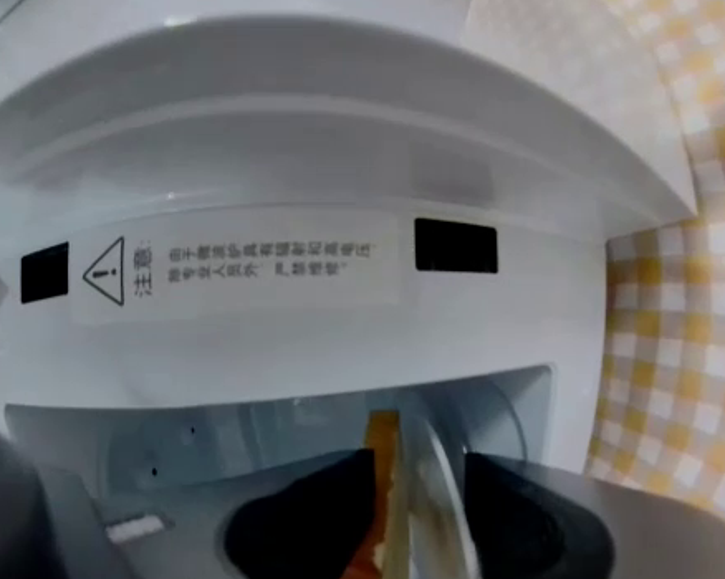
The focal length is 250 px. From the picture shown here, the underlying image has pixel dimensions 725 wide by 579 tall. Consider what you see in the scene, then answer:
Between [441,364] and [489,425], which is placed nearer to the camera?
[441,364]

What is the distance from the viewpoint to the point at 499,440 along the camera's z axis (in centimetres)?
8.9

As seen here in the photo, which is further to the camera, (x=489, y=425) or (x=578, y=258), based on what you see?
(x=489, y=425)

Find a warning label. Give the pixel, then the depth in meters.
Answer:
(225, 267), 0.053 meters

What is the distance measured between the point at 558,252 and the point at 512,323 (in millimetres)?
31

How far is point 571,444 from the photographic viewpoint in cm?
6.5

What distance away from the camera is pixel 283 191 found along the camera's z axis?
56 millimetres

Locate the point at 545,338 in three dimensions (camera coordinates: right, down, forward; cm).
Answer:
(5.7, 1.4, 6.5)

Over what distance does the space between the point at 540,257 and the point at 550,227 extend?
0.46 inches

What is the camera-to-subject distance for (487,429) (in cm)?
9.8

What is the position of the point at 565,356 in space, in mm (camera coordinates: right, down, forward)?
(69, 21, 66)

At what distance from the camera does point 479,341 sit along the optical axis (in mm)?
61

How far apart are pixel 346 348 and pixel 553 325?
66mm

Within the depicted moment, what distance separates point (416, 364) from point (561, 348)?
54 mm

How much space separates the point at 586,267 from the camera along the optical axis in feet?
0.228

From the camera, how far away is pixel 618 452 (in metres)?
0.062

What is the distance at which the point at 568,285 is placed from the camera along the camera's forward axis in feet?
0.221
